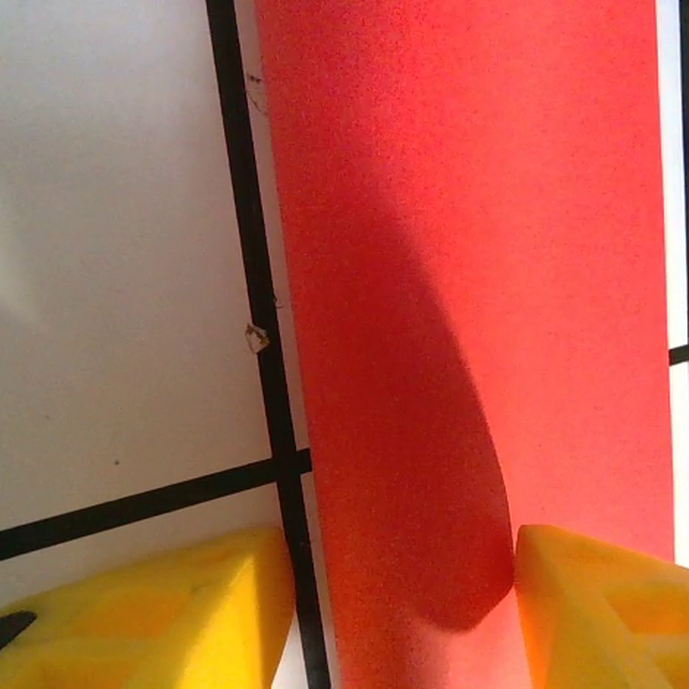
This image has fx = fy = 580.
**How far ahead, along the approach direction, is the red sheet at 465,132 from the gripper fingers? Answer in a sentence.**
That'd be 2.8 cm.

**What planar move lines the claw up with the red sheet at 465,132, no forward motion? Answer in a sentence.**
Shift it 1.1 cm to the right and 6.1 cm up.

